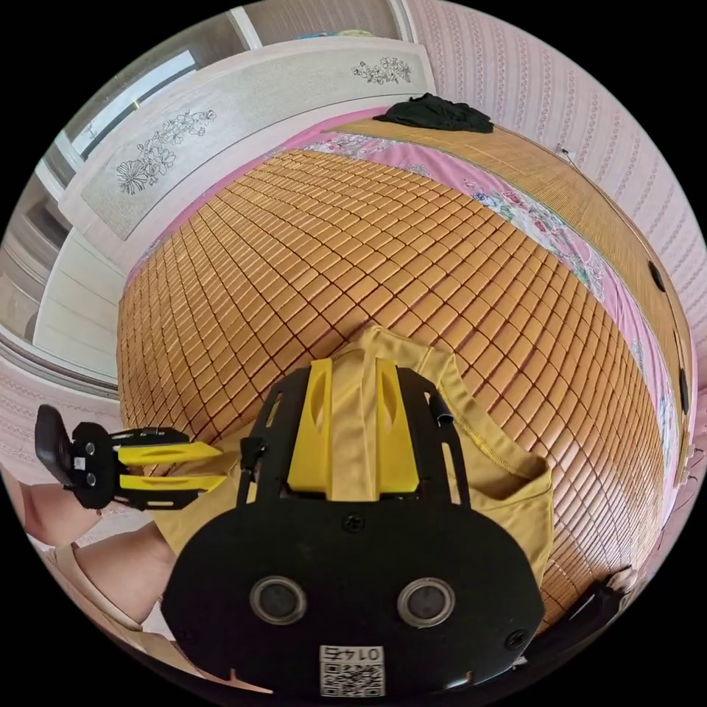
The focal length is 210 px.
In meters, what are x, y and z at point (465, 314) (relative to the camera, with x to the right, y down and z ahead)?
(0.161, -0.071, 0.272)

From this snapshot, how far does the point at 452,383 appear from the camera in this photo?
9.65 inches

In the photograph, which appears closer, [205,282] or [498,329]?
[498,329]

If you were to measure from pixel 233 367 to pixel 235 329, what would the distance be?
70mm

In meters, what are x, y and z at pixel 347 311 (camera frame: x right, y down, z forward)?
(-0.012, -0.078, 0.300)

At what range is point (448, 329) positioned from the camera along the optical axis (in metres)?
0.27

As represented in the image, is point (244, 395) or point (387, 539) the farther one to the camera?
point (244, 395)

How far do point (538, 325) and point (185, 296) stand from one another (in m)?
0.72

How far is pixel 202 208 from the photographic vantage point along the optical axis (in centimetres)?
54.4

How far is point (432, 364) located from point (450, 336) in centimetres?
5.5

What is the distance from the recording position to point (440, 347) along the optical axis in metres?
0.27

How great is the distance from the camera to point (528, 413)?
220 mm

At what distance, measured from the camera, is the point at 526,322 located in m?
0.25

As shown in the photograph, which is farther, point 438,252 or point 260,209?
point 260,209

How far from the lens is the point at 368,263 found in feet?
1.05

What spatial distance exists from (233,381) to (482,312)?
397 millimetres

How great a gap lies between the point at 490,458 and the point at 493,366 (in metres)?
0.12

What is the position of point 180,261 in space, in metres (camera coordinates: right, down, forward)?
(-0.529, -0.307, 0.446)

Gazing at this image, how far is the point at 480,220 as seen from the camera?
0.32 meters

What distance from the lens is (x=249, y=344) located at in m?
0.31

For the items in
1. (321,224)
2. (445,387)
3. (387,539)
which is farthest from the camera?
(321,224)

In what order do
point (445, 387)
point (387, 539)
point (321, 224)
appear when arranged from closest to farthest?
point (387, 539) → point (445, 387) → point (321, 224)

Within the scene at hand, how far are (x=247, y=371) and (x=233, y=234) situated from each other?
0.40 meters
